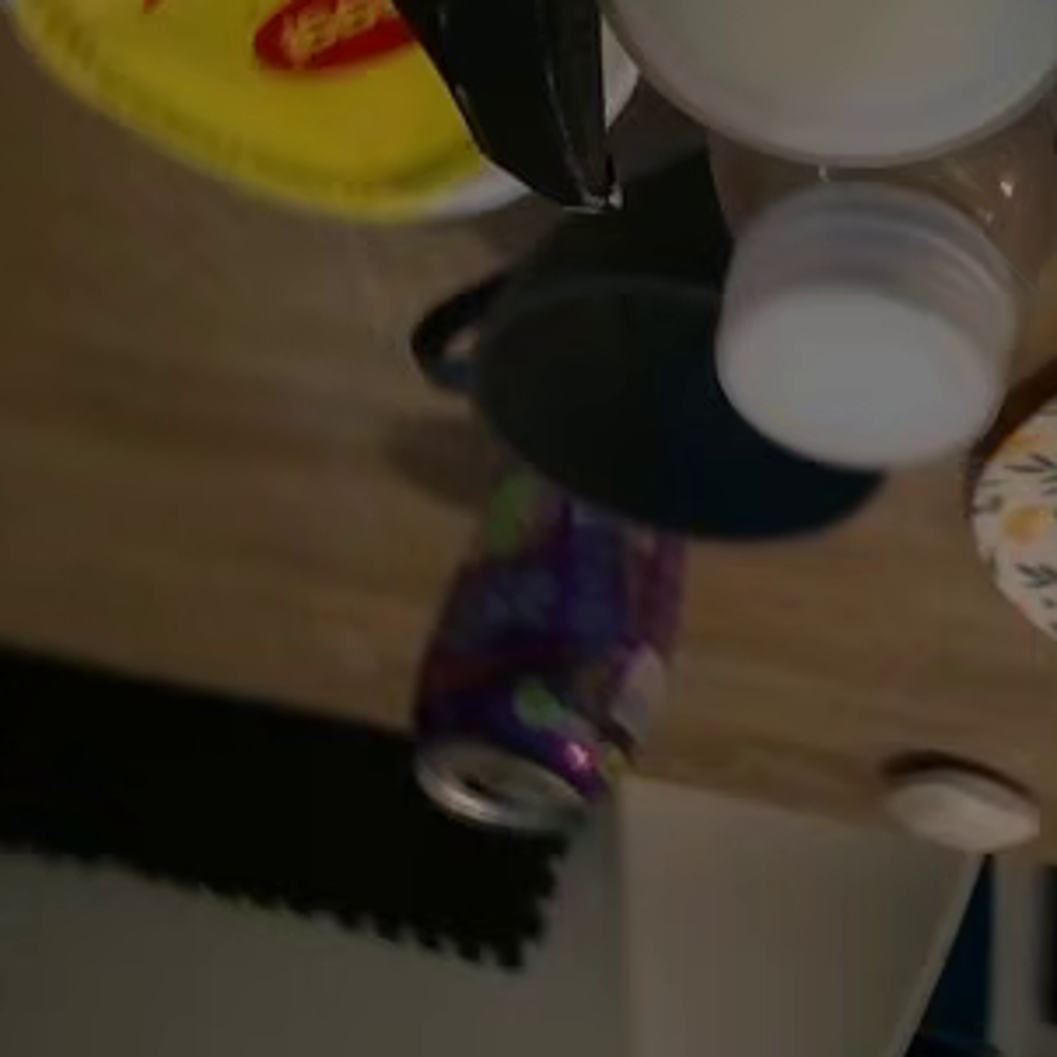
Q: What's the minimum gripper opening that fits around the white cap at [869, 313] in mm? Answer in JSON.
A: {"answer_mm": 29}
